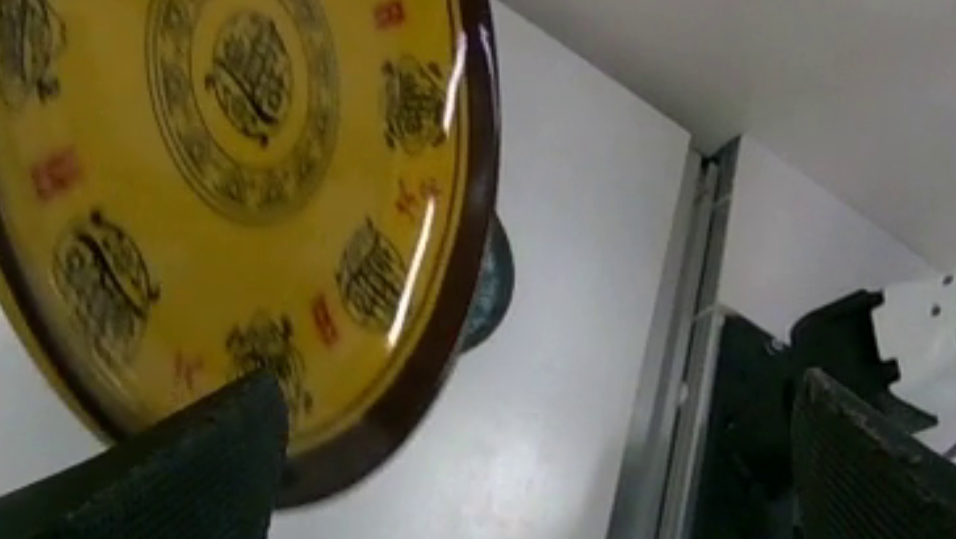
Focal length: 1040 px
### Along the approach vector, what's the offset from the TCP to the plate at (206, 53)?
62 millimetres or so.

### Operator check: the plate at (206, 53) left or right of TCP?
It's left for the plate at (206, 53).

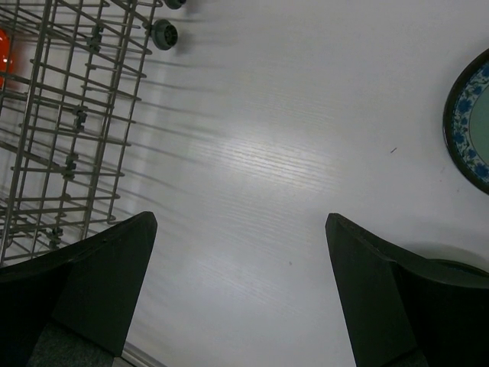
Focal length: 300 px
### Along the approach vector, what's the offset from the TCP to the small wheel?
288 millimetres or so.

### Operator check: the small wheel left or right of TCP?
It's left for the small wheel.

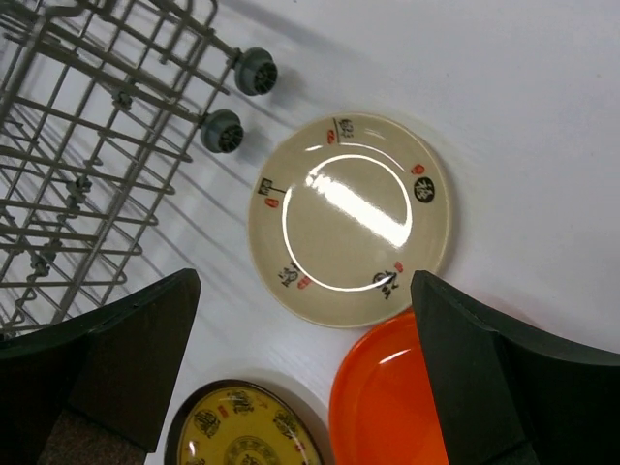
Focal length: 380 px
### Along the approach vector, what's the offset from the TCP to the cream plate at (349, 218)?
106 millimetres or so.

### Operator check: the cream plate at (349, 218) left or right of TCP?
It's right for the cream plate at (349, 218).

